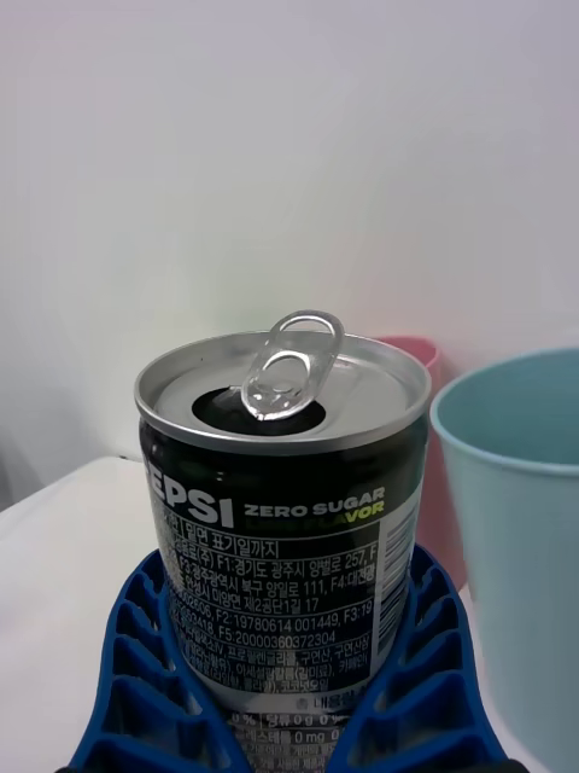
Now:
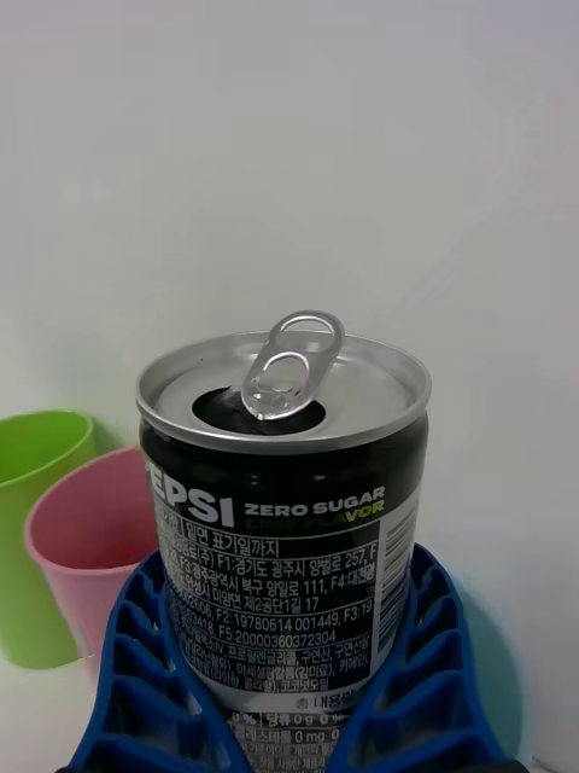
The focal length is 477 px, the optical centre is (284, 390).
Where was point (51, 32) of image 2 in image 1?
[241, 7]
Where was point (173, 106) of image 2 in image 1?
[351, 33]
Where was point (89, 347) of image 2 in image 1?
[263, 277]
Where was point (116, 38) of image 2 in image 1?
out of view
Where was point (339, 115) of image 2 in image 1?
out of view
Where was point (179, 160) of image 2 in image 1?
[356, 77]
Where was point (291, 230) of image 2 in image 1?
[464, 106]
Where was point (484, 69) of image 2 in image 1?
out of view
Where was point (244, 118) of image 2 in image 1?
[418, 22]
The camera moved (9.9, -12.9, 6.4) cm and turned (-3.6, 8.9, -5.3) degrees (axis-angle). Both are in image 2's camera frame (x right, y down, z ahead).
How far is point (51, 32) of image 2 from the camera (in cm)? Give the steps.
In image 1: (241, 7)
Lens distortion: too large to triangulate
Estimated depth ≈ 34.1 cm
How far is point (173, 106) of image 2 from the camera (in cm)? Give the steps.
In image 1: (351, 33)
Lens distortion: too large to triangulate
Estimated depth ≈ 31.2 cm
